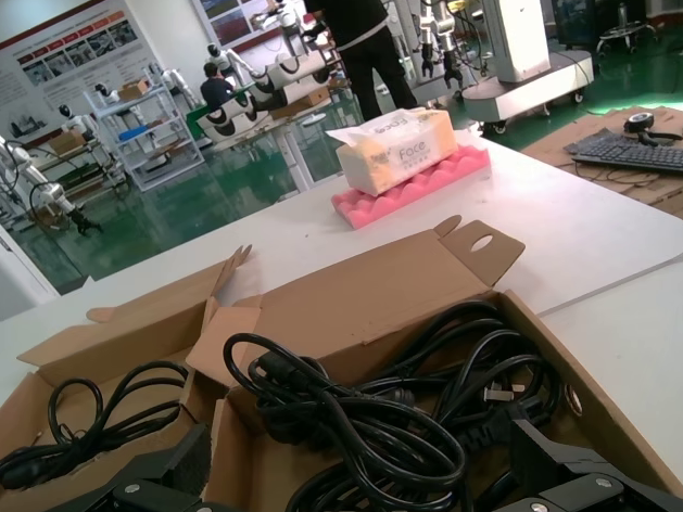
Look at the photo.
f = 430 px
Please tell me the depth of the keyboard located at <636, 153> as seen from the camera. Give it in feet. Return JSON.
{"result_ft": 3.6}
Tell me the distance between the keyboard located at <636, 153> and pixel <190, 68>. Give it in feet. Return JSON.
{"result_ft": 20.2}
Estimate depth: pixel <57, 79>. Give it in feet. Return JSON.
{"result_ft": 19.0}
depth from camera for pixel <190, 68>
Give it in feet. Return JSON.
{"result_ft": 19.6}
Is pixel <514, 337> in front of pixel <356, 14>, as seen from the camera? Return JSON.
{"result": true}
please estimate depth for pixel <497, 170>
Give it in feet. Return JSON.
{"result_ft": 1.9}
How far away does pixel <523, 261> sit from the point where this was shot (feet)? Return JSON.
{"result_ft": 1.3}
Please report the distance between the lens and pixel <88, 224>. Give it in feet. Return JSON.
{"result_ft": 8.6}
